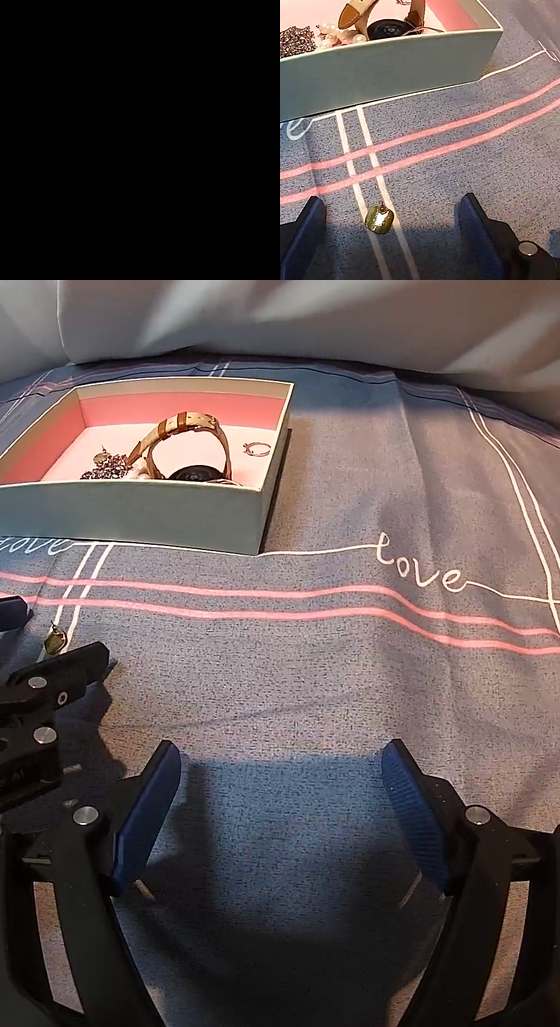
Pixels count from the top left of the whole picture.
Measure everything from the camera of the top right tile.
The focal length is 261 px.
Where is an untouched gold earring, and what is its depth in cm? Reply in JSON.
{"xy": [379, 219], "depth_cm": 12.7}
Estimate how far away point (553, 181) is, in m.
0.137
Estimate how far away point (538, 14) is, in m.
0.234
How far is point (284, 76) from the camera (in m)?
0.122
